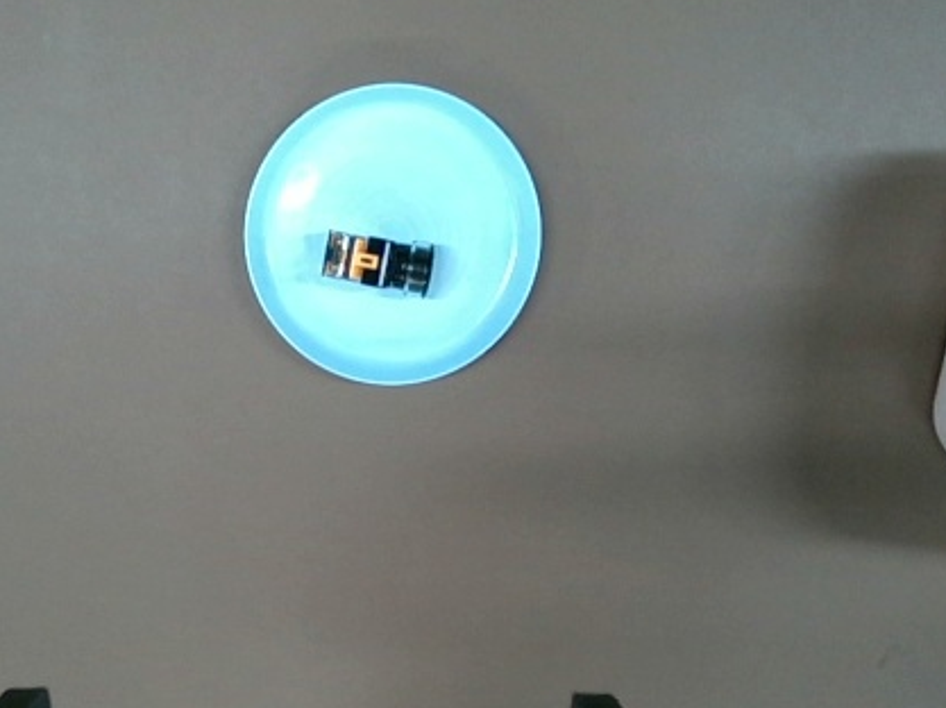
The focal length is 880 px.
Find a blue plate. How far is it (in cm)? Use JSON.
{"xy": [395, 162], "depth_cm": 55.5}
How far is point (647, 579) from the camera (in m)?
0.606
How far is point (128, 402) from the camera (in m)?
0.595
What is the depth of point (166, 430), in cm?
59.7
